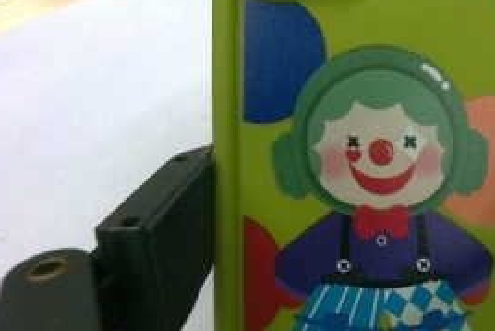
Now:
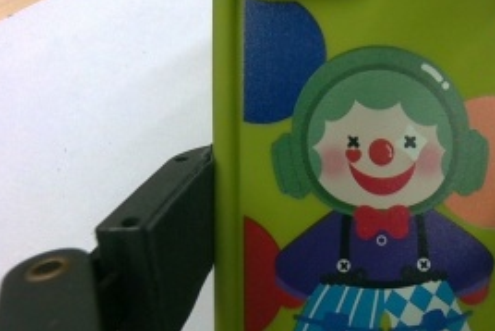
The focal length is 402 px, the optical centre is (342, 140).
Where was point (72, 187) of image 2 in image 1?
hidden
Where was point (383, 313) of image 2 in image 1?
moved
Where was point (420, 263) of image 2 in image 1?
moved
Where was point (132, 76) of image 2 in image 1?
hidden
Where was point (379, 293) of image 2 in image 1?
moved
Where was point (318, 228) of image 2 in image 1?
moved
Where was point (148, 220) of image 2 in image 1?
on the gripper
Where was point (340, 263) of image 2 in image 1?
moved
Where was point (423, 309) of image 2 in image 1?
moved
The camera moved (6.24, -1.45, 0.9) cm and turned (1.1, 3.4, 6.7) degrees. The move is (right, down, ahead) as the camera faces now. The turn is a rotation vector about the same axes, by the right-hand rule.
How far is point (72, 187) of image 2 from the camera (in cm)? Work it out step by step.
Same point in image 1: hidden, so can't triangulate
Depth by eye ≈ 21.2 cm
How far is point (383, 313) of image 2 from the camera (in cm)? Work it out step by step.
Same point in image 1: it moved, so can't triangulate
Depth by eye ≈ 8.0 cm
